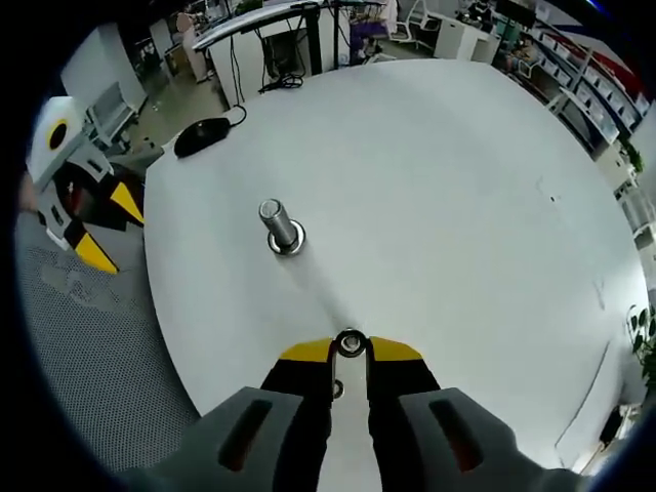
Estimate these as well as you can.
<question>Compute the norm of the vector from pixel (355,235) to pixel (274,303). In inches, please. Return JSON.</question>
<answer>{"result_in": 4.2}</answer>
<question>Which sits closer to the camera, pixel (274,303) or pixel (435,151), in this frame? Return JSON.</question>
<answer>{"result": "pixel (274,303)"}</answer>
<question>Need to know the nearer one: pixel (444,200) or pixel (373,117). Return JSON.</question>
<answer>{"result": "pixel (444,200)"}</answer>
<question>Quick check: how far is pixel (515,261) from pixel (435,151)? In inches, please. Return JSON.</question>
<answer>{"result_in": 7.3}</answer>
